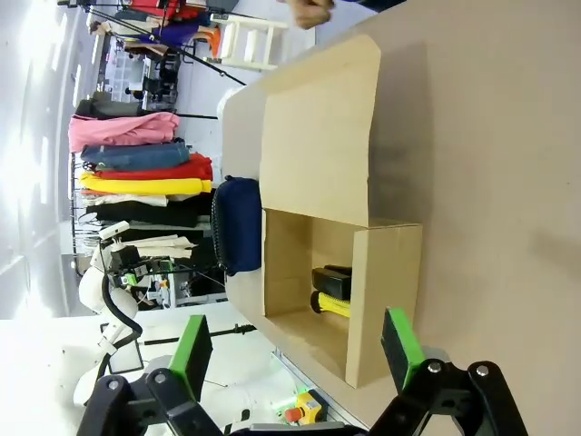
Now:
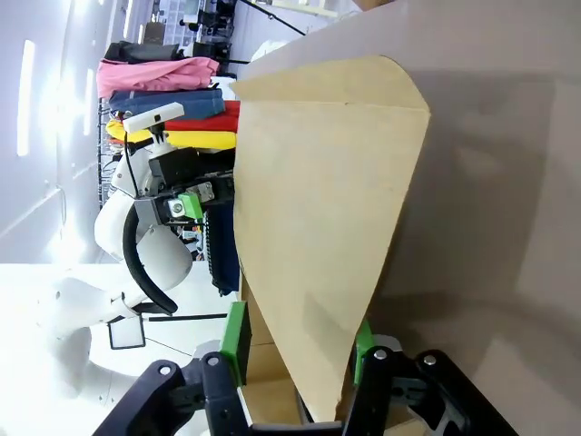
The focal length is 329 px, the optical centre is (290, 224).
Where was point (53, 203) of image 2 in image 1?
[17, 269]
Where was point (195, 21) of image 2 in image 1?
[140, 88]
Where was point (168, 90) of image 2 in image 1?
[135, 144]
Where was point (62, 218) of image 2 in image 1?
[26, 285]
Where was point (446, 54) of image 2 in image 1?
[381, 46]
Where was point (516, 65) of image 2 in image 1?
[413, 40]
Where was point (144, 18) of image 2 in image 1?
[90, 88]
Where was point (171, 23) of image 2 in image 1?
[116, 91]
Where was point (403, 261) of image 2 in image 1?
[378, 155]
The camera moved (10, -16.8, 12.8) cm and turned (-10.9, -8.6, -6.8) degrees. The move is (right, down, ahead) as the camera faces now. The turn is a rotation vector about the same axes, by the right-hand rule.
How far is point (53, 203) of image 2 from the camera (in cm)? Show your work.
In image 1: (17, 269)
Lens distortion: too large to triangulate
Depth ≈ 318.0 cm
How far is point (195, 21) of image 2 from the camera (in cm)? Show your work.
In image 1: (140, 88)
Lens distortion: too large to triangulate
Depth ≈ 571.7 cm
